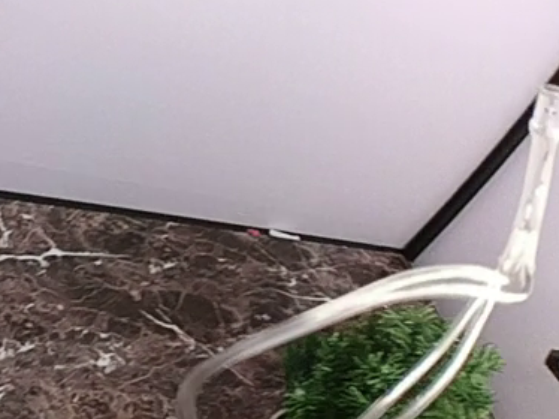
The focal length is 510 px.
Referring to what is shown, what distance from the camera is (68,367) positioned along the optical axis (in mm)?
498

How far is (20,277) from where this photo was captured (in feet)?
1.78

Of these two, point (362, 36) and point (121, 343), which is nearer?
point (121, 343)

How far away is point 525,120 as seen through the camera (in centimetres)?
96.6

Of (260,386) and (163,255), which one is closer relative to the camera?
(260,386)

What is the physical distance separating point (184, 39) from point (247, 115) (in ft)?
0.53

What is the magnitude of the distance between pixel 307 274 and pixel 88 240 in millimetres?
375

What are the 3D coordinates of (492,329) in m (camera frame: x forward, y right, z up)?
(0.981, 0.445, -0.240)

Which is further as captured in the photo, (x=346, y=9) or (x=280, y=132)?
(x=280, y=132)

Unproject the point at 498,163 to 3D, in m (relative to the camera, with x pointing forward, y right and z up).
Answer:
(1.019, 0.464, 0.097)

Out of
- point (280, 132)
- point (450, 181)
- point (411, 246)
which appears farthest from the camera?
point (411, 246)

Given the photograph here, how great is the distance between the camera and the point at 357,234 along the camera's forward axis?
1052 millimetres

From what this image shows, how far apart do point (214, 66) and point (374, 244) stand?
1.980 feet

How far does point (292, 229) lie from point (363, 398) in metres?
0.57

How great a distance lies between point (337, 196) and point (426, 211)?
10.63 inches

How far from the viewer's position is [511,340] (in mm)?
943

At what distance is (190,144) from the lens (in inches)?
28.38

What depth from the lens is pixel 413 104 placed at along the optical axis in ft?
2.74

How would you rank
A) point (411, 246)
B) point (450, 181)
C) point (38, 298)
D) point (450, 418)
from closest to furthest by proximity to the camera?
point (450, 418) < point (38, 298) < point (450, 181) < point (411, 246)

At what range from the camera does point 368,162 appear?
2.954ft

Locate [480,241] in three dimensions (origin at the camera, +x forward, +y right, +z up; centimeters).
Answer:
(104.3, 43.1, -6.5)

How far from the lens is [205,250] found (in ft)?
2.51

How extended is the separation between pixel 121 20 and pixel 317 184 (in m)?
0.46
